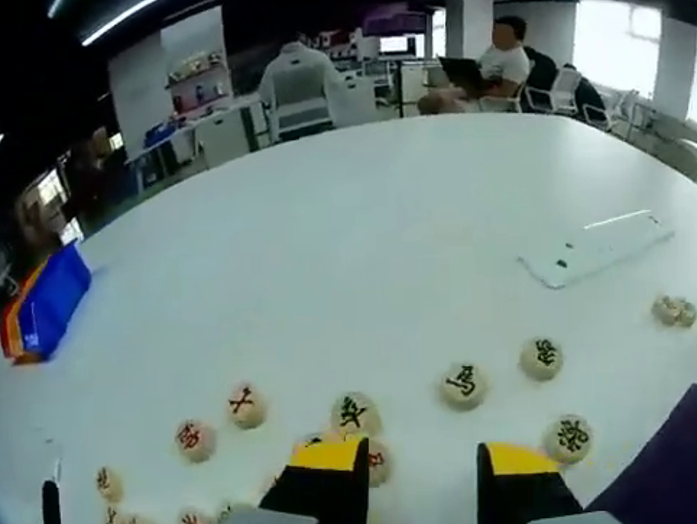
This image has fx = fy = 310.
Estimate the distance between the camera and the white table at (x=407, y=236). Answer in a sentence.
From the lens, the white table at (x=407, y=236) is about 28.4cm away.

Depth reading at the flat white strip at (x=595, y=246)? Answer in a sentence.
The z-distance from the camera to the flat white strip at (x=595, y=246) is 23.1cm.

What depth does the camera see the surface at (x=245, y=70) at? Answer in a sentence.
The camera's distance to the surface at (x=245, y=70) comes out to 399.0cm.

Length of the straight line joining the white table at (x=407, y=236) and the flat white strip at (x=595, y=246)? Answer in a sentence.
The vector from the white table at (x=407, y=236) to the flat white strip at (x=595, y=246) has a length of 19.3cm.

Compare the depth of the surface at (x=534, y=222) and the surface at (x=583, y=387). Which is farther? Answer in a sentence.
For the surface at (x=534, y=222) versus the surface at (x=583, y=387), the deeper object is the surface at (x=534, y=222).

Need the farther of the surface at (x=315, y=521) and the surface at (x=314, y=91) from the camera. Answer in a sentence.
Of the pair the surface at (x=315, y=521) and the surface at (x=314, y=91), the one farther out is the surface at (x=314, y=91).

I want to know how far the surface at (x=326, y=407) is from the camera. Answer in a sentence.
The distance from the camera to the surface at (x=326, y=407) is 16.5cm.

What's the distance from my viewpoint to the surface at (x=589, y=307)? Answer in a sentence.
In this image, the depth of the surface at (x=589, y=307) is roughly 17.8cm.

